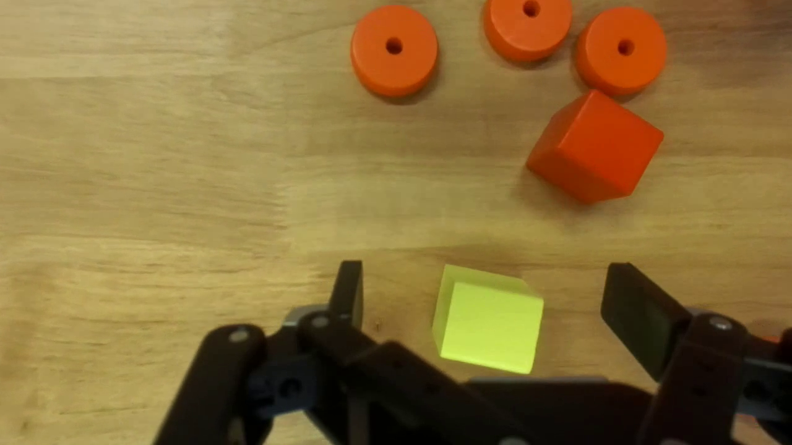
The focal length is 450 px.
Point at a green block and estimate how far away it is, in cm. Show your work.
Position in the image: (487, 313)
Edges: (478, 365), (496, 274)
Apparent span = √((496 − 478)² + (365 − 274)²) = 93 px
True span ≈ 3.6 cm
Depth = focal length × true span ÷ apparent span = 450 × 3.6 ÷ 93 = 17.4 cm
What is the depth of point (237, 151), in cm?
18.8
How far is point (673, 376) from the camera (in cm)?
8.8
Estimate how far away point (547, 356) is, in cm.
19.2
